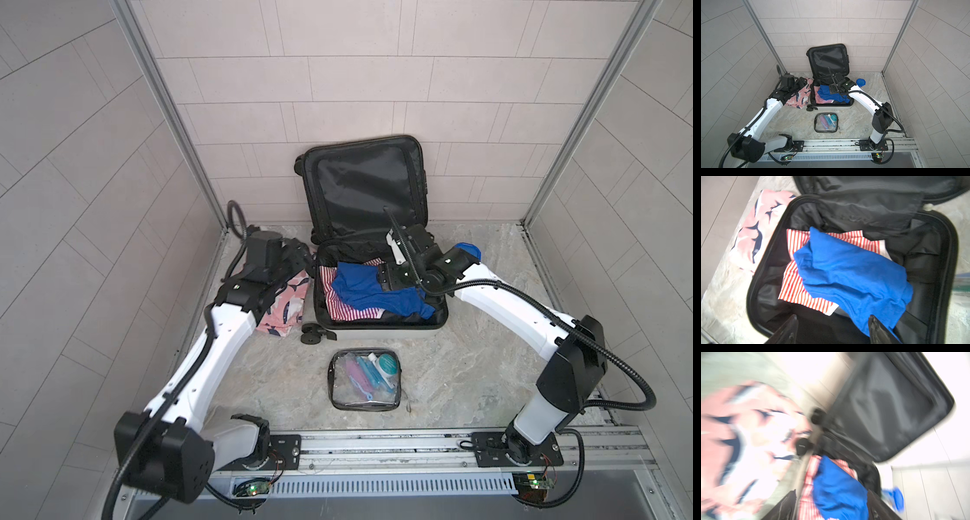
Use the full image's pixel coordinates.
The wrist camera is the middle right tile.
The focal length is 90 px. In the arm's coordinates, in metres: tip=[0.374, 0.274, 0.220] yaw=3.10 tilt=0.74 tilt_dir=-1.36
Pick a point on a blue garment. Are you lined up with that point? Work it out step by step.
Blue garment: at (854, 274)
Going straight down, the gripper lands at: (842, 303)
Offset right in the image ~ 0.030 m
Offset up in the image ~ 0.060 m
Image right, in the arm's axes = (cos(yaw), sin(yaw)) = (cos(3.10), sin(3.10)) = (-0.999, 0.042)
Image up, in the arm's axes = (-sin(yaw), cos(yaw)) = (-0.042, -0.999)
Move = offset right * image right + offset up * image up = 0.030 * (-0.999, 0.042) + 0.060 * (-0.042, -0.999) = (-0.032, -0.059) m
New position = tip + move = (0.374, 0.274) + (-0.032, -0.059) = (0.342, 0.215) m
Length of the move = sqrt((-0.032)**2 + (-0.059)**2) = 0.067 m
Lined up (within 0.02 m)? 0.067 >= 0.02, so no
